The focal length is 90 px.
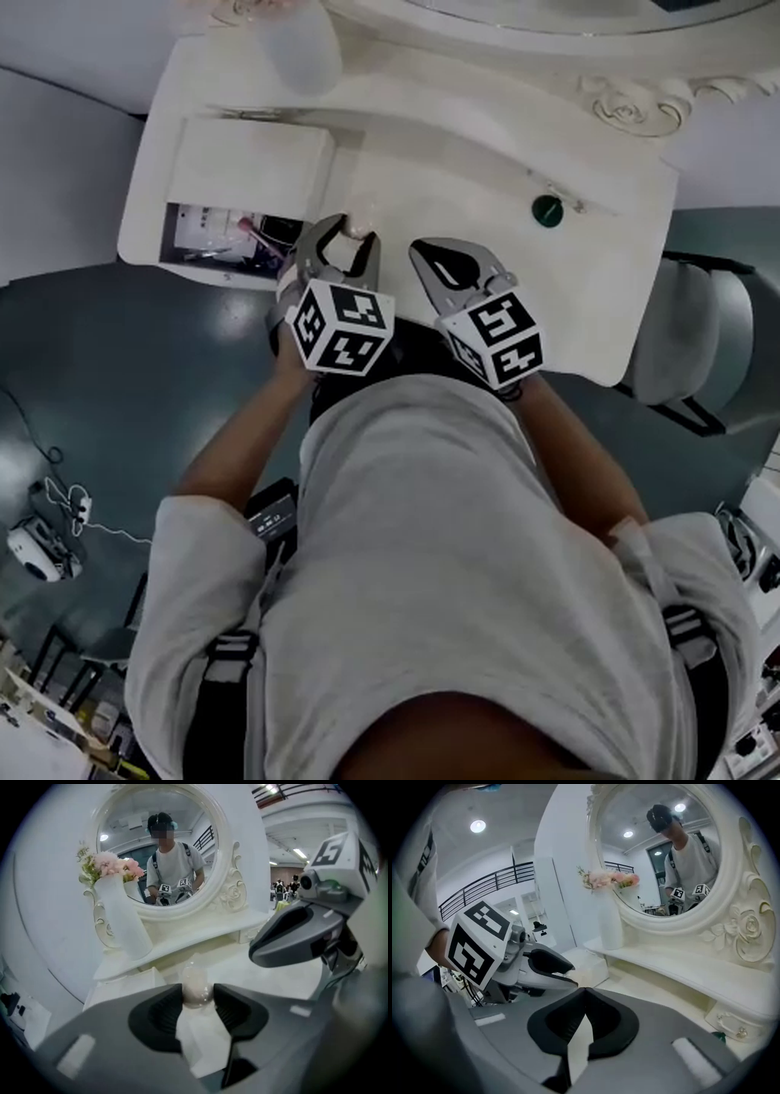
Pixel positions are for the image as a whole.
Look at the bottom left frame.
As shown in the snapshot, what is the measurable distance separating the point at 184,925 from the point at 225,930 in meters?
0.159

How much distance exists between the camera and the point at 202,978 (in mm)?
105

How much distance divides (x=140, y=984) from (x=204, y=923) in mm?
306

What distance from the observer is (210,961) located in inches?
12.42

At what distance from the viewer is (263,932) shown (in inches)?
4.08

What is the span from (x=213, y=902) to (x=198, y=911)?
0.249ft

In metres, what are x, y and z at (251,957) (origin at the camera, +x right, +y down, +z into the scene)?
(0.064, 0.022, 0.094)

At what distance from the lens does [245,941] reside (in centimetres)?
35.2

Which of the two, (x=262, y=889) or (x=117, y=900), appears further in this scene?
(x=262, y=889)

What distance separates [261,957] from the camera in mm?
83

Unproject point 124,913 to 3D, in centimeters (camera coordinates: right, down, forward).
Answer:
(-18.5, -6.6, 19.7)

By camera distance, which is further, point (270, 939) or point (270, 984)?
point (270, 984)

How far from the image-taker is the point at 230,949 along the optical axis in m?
0.348

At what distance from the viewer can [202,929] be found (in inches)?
13.18

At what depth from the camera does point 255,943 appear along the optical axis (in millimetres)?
99

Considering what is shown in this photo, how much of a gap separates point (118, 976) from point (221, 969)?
32.4 centimetres

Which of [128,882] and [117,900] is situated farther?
[128,882]
